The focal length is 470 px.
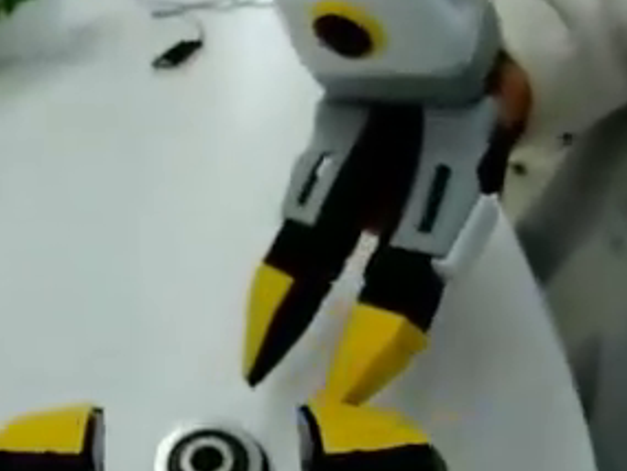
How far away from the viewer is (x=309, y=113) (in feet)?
1.465

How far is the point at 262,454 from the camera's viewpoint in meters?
0.170

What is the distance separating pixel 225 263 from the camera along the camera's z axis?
27.8 centimetres

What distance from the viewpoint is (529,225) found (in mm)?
316

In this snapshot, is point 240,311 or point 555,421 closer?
point 555,421

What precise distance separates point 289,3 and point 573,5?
166 mm

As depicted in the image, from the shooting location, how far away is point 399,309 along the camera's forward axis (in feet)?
0.530

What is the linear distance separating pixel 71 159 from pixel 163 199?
0.117 m

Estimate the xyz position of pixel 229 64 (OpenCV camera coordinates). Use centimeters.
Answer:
(-10.1, -21.7, 56.2)

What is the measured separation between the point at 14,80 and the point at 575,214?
69.8cm

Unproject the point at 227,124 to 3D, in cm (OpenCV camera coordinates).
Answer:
(-7.9, -10.4, 42.5)

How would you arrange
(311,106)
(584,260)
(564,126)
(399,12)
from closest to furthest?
1. (399,12)
2. (564,126)
3. (584,260)
4. (311,106)

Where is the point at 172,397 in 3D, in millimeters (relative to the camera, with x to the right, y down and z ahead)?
(-62, 77, 202)

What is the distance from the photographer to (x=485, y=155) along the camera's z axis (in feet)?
0.531

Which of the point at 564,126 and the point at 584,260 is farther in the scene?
the point at 584,260

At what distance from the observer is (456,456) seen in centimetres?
18.7

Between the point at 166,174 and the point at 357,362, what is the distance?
251 millimetres

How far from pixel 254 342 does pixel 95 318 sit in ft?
0.351

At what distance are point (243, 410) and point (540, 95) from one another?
206mm

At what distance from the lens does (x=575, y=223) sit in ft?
0.943

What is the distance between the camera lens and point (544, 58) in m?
0.206

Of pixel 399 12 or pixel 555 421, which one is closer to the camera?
pixel 399 12

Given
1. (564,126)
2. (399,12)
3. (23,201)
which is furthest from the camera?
(23,201)
